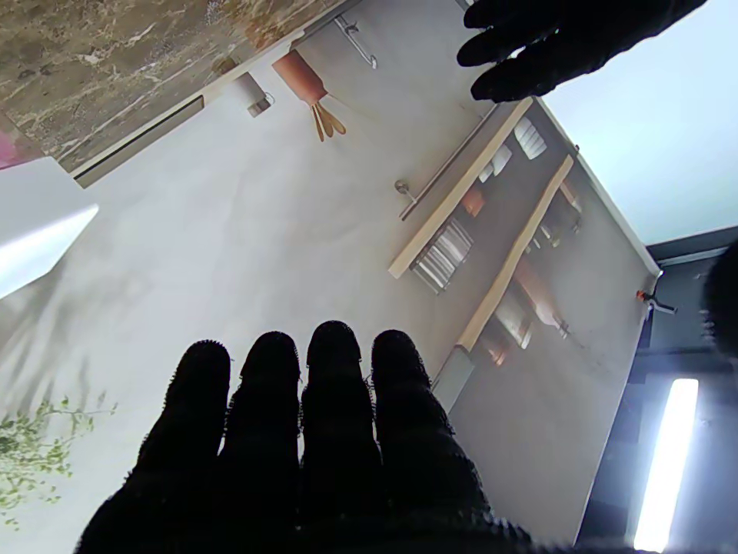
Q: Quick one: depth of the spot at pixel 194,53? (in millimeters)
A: About 462 millimeters.
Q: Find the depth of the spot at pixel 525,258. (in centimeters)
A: About 98.4 centimeters.
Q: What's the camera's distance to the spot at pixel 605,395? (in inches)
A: About 41.4 inches.
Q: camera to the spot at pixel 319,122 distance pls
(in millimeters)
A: About 790 millimeters.
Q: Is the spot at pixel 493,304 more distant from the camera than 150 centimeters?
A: No.
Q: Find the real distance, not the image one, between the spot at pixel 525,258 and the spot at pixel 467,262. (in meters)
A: About 0.180 meters.
